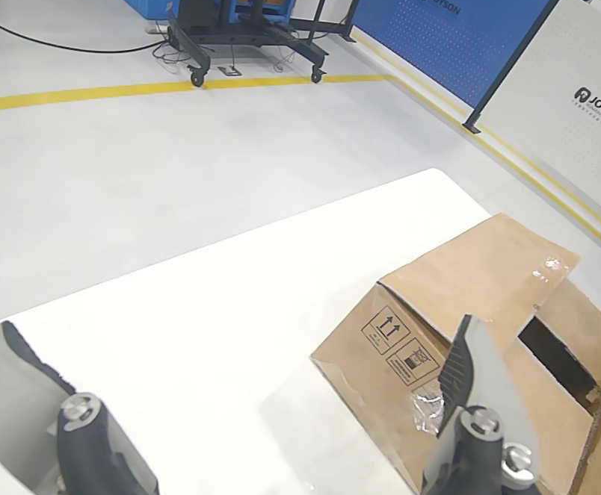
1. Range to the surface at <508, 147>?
2.99 metres
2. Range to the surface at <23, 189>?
1.22 metres
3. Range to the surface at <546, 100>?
2.71 metres
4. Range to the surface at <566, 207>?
2.77 metres
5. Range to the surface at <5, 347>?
0.08 metres
